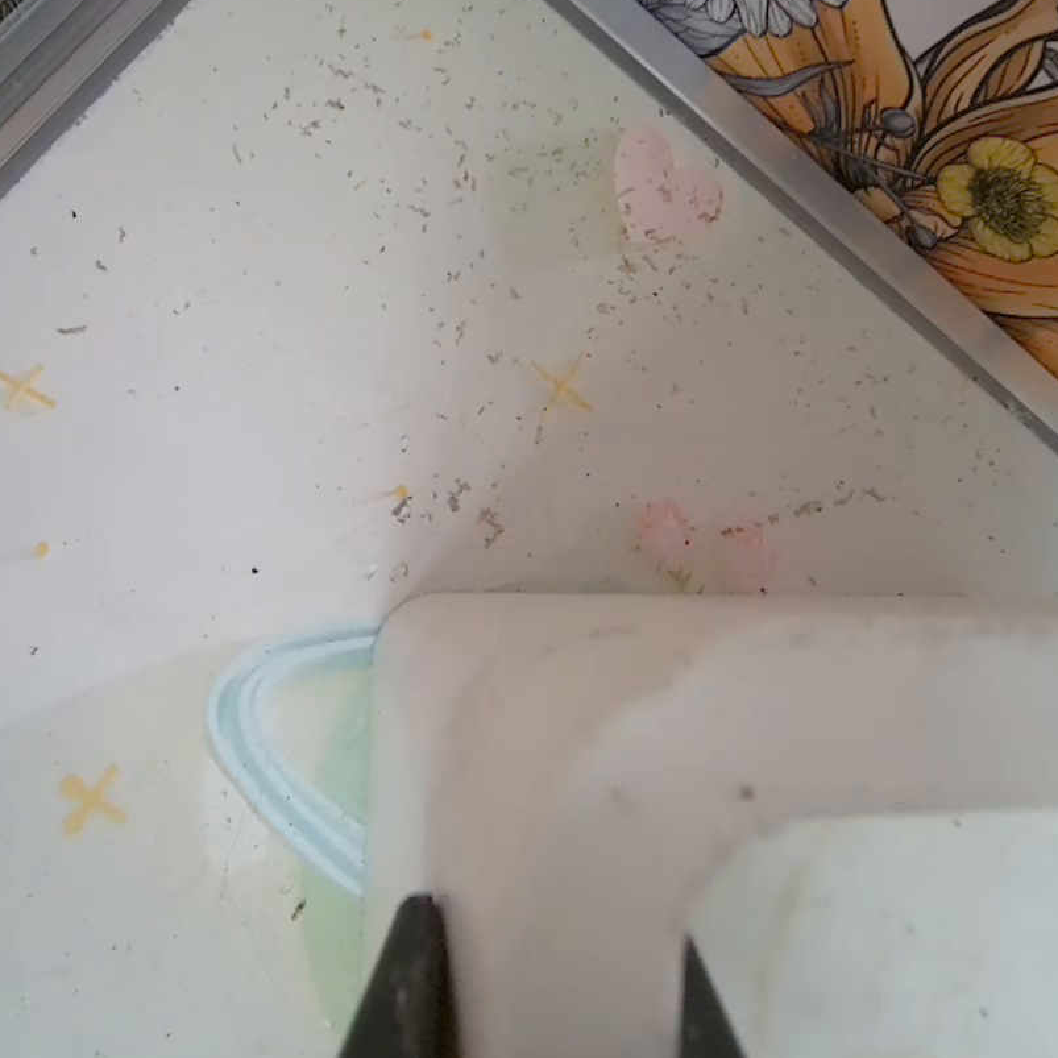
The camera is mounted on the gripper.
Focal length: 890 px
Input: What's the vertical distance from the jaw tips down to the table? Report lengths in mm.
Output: 232mm
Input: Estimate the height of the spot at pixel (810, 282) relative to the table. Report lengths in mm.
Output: 0mm
